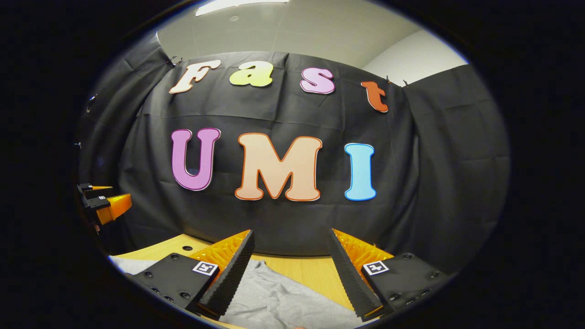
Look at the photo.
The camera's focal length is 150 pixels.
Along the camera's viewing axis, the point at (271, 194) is 615 millimetres out.
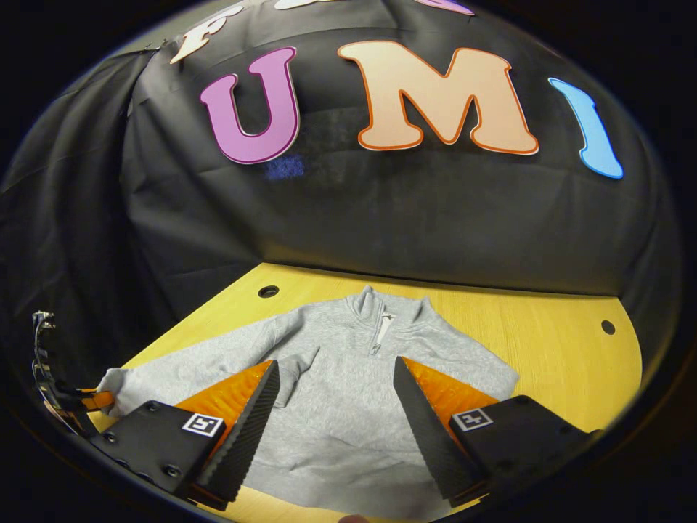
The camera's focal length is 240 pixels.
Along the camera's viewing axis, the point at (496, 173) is 365 millimetres out.
